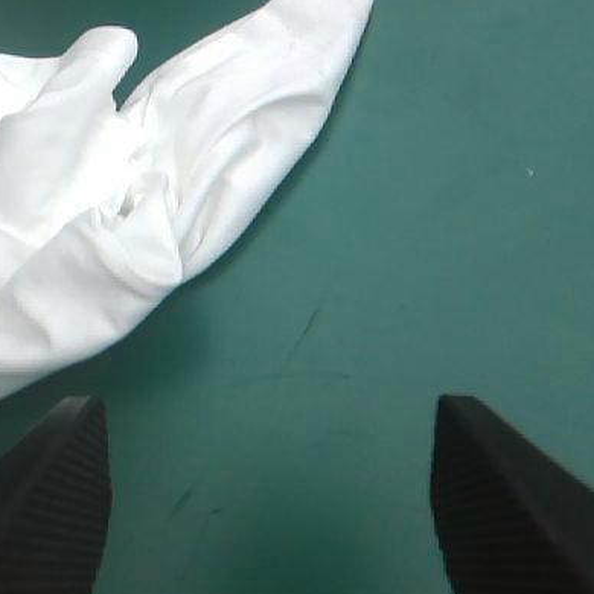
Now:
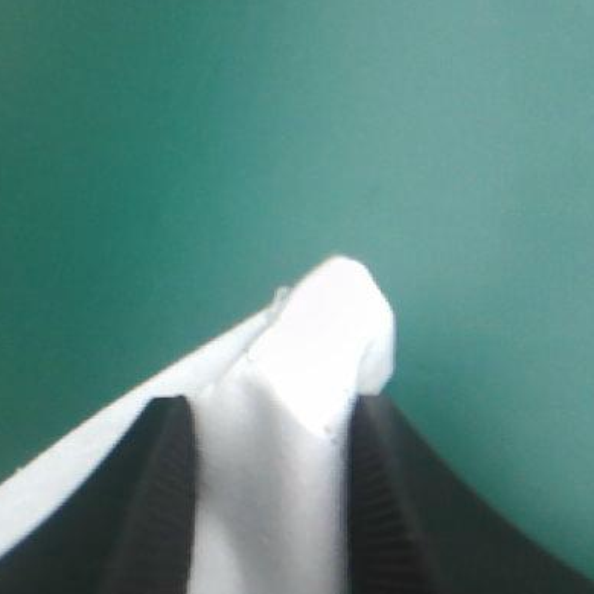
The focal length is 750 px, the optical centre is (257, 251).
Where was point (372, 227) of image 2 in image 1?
out of view
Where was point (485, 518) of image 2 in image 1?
on the gripper
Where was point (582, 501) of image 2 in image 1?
[435, 41]
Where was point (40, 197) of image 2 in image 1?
out of view
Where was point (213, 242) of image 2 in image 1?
out of view
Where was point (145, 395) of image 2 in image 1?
[285, 0]
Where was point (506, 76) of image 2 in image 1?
out of view
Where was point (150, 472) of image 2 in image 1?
on the gripper
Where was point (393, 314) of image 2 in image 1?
out of view
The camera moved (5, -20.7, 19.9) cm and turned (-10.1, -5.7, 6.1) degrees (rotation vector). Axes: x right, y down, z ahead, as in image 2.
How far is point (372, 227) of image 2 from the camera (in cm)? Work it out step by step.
Same point in image 1: out of view, so can't triangulate
Depth by eye ≈ 13.4 cm
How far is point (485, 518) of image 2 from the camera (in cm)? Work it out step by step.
Same point in image 1: it moves with the camera, so can't triangulate
Depth by eye ≈ 8.3 cm
